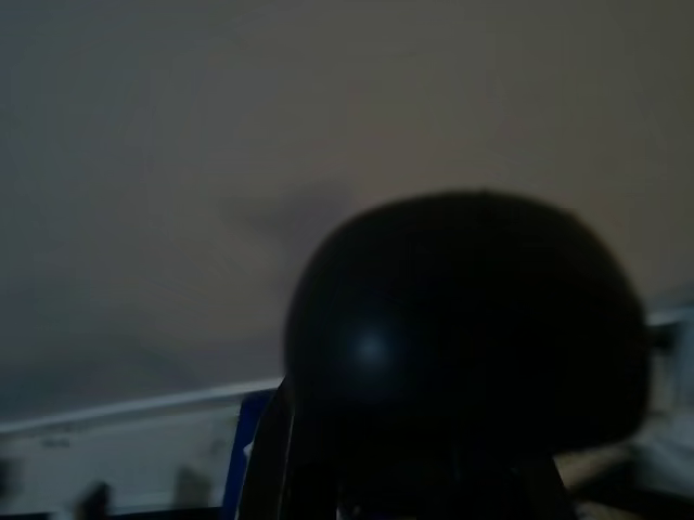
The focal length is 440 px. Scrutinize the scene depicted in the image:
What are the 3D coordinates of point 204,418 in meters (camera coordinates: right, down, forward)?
(-0.230, 0.267, 0.714)

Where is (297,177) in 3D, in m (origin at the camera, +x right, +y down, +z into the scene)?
(-0.031, -0.052, 0.288)

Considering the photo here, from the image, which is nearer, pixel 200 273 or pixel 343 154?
pixel 343 154

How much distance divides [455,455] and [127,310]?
431 millimetres

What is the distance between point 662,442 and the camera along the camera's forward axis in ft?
1.621

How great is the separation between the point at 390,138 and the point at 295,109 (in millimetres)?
60

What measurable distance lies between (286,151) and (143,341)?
33.3 centimetres

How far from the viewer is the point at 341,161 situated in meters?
0.279

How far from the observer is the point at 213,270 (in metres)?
0.376

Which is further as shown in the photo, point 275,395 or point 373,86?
point 373,86

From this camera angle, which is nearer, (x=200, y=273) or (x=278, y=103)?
(x=278, y=103)

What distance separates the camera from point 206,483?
0.671 meters

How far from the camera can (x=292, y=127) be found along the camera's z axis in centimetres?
25.6

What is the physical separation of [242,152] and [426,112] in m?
0.113

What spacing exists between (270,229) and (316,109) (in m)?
0.112

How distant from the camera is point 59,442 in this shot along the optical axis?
2.606 ft

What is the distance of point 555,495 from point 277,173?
252mm

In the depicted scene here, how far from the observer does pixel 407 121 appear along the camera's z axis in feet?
0.841

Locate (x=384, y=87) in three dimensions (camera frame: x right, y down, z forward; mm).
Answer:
(21, -91, 237)

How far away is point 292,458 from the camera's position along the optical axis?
6.5 centimetres

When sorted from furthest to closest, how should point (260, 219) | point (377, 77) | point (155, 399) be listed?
point (155, 399) → point (260, 219) → point (377, 77)

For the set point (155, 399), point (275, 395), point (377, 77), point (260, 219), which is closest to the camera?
point (275, 395)

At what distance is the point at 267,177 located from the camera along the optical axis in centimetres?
28.8
